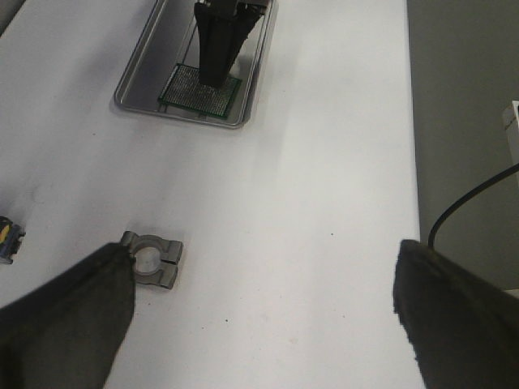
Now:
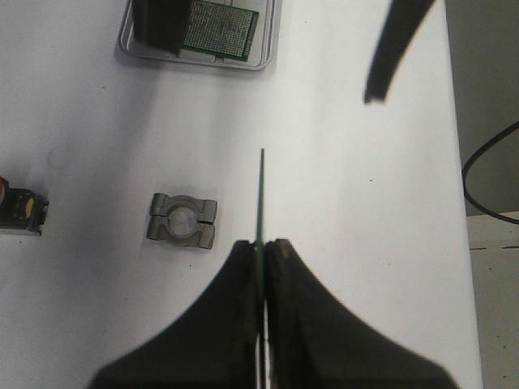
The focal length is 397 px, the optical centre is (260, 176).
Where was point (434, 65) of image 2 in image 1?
[397, 134]
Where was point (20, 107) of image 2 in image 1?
[16, 146]
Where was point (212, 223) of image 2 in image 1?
[175, 263]
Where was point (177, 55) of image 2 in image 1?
[164, 110]
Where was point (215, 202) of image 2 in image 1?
[180, 243]
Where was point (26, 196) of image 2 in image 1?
[3, 223]
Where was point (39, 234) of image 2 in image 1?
[10, 262]
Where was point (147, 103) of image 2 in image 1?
[131, 150]
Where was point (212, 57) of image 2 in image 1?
[196, 114]
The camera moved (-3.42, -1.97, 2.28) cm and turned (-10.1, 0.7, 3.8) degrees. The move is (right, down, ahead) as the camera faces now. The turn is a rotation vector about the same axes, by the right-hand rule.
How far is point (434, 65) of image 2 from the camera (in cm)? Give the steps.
In image 1: (397, 134)
Lens distortion: small
Without the rotation = (397, 134) rotated by (10.1, -0.7, -3.8) degrees = (391, 52)
Shift in x = 391 - 434 = -43 px
Pixels from centre = 391 - 260 = 131 px
Depth = (focal length * move right - pixels from centre * move ahead) / shift = (397 * (-3.42) - 131 * 2.28) / (-43) = (-1357.74 - 298.68) / (-43) = -1656.42 / (-43) = 38.5 cm
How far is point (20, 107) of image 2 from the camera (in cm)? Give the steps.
In image 1: (16, 146)
Lens distortion: small
Without the rotation = (16, 146) rotated by (10.1, -0.7, -3.8) degrees = (-1, 91)
Shift in x = -1 - 20 = -21 px
Pixels from centre = -1 - 260 = -261 px
Depth = (focal length * move right - pixels from centre * move ahead) / shift = (397 * (-3.42) - (-261) * 2.28) / (-21) = (-1357.74 - (-595.08)) / (-21) = -762.66 / (-21) = 36.3 cm
